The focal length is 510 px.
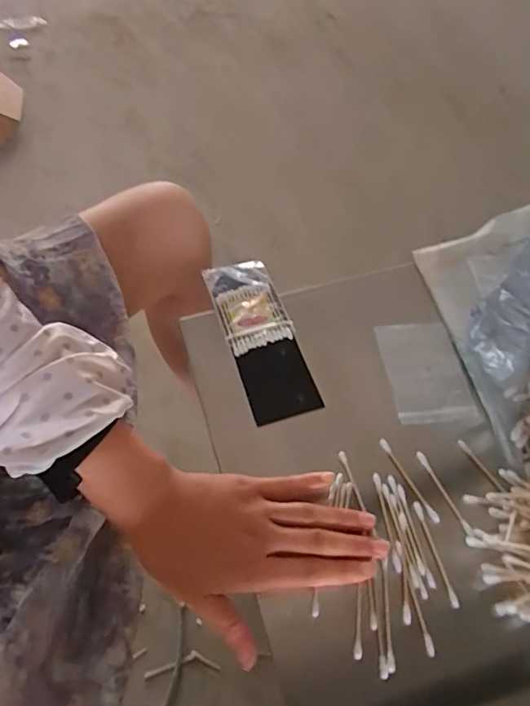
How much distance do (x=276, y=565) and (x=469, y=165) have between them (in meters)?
1.70

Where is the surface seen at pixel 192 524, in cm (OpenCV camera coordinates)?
(-4.6, 10.9, 32.5)

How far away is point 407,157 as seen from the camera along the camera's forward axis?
1.71m

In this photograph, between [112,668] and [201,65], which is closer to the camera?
[112,668]

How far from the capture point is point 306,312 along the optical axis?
0.50 m

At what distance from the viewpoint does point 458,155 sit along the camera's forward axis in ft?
5.63

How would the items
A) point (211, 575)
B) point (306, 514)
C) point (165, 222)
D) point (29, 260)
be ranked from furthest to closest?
point (165, 222), point (29, 260), point (306, 514), point (211, 575)

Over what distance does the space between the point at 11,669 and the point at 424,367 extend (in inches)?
14.63

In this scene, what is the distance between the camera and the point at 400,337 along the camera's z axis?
478 mm

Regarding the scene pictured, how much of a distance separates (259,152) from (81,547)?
4.988ft

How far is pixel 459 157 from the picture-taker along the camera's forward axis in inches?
67.33

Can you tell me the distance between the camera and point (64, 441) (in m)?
0.29

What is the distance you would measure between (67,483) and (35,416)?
10.0 centimetres

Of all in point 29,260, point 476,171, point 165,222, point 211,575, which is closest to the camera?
point 211,575

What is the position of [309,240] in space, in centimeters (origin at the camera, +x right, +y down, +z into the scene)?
(13.6, -34.3, 156.7)

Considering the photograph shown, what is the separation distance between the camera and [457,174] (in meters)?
1.68

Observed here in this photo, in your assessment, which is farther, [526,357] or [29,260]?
[29,260]

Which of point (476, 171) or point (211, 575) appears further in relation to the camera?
point (476, 171)

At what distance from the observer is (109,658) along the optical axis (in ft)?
1.13

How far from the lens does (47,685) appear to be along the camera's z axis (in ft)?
1.09

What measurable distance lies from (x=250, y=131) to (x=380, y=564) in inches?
61.96

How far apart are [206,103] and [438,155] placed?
0.79 m

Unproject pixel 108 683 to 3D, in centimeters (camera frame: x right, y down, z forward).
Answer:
(-10.2, 21.6, 33.4)
